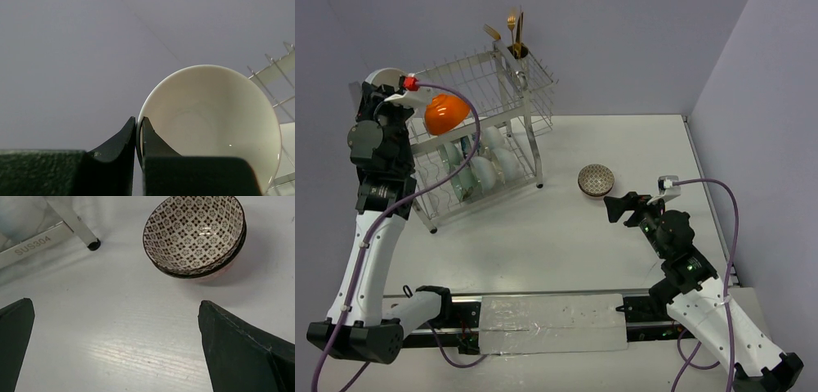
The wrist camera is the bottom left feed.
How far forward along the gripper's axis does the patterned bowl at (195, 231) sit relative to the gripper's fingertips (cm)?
Roughly 20.6 cm.
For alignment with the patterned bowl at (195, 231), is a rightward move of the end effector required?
Yes.
